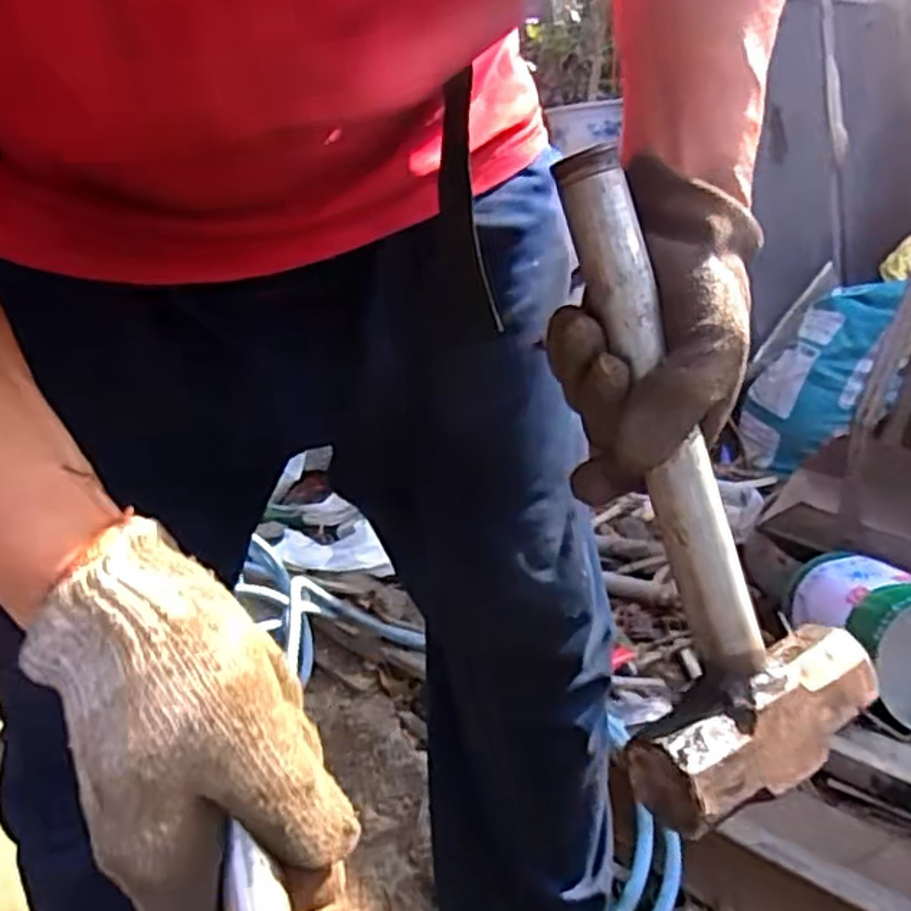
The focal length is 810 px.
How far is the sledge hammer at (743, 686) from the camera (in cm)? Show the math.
Opposite edges: (608, 145), (691, 841)
Real span parallel to the image plane ≈ 34.9 cm
Apparent span = √((691 - 608)² + (841 - 145)²) = 701 px
Distance = focal length · real span / apparent span = 810 · 34.9 / 701 = 40.3 cm
